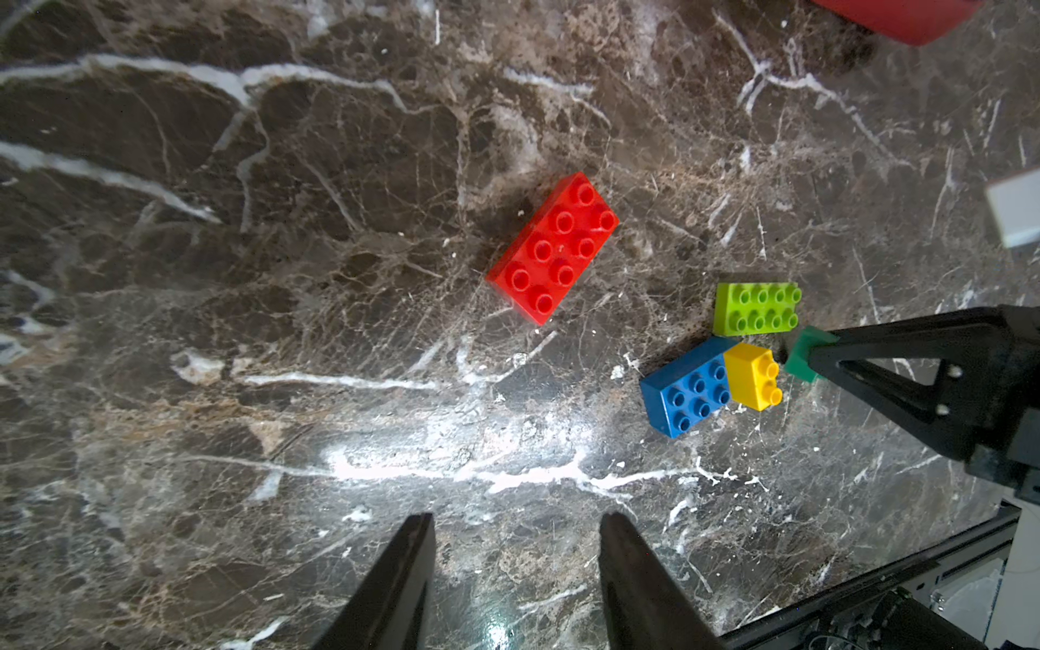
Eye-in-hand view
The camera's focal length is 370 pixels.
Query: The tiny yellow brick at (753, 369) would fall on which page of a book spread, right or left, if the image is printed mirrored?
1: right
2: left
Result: 2: left
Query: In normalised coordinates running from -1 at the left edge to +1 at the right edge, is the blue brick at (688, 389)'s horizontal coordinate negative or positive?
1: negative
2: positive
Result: 2: positive
